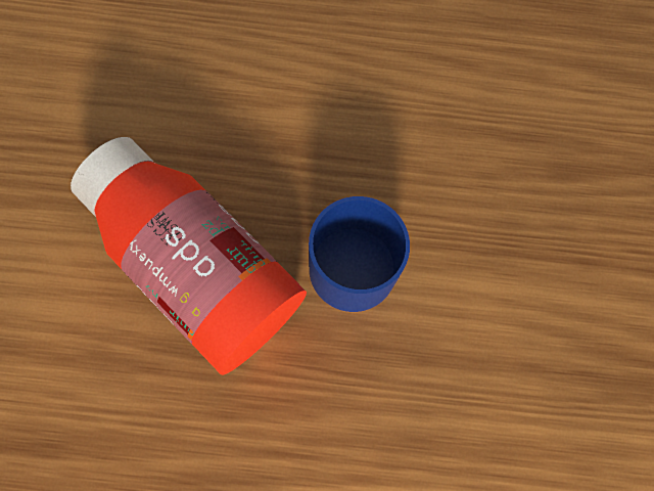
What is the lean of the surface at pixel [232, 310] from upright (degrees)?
about 78°
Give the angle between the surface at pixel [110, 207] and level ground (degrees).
about 40°
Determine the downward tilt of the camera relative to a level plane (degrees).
about 74°
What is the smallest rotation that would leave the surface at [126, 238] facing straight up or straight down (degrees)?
about 39°
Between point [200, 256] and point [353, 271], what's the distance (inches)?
about 3 in
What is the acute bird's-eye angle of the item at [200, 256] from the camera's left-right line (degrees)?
about 45°
